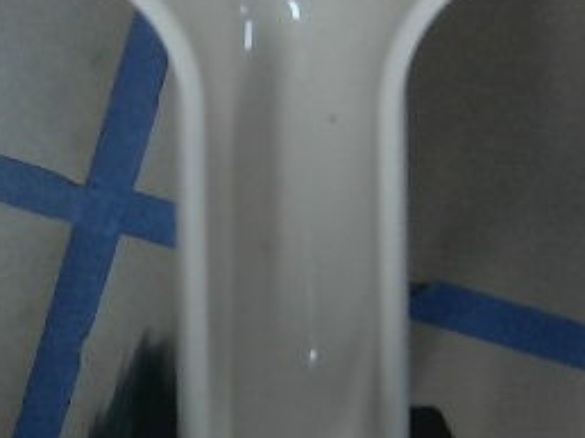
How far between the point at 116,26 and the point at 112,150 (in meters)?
0.03

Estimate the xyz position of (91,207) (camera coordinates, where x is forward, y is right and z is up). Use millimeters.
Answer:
(215, -41, 2)

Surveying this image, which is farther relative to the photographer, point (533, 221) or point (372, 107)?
point (533, 221)

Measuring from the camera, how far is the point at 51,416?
23.0cm

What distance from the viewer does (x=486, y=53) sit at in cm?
20.8

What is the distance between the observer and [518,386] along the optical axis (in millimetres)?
231

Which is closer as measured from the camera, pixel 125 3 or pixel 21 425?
pixel 125 3

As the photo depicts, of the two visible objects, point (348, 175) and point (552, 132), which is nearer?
point (348, 175)

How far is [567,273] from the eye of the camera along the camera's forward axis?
22.3 centimetres

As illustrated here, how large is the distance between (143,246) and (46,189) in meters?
0.02

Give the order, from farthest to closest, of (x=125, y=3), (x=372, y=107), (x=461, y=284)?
(x=461, y=284)
(x=125, y=3)
(x=372, y=107)

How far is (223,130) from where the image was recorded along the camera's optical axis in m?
0.14

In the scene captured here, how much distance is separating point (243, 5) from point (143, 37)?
6.4 cm

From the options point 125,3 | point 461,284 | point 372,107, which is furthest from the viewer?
point 461,284

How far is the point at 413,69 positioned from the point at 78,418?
0.10m

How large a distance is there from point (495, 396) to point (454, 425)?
0.035 feet

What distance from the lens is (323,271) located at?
0.475 ft

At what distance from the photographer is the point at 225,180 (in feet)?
0.47

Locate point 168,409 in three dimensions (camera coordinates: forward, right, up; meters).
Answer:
(0.154, -0.018, -0.027)

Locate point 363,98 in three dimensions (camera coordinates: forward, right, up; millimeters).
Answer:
(145, 10, 17)

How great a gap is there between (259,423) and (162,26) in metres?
0.06

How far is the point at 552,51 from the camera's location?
208 mm

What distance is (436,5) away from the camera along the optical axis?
145 millimetres
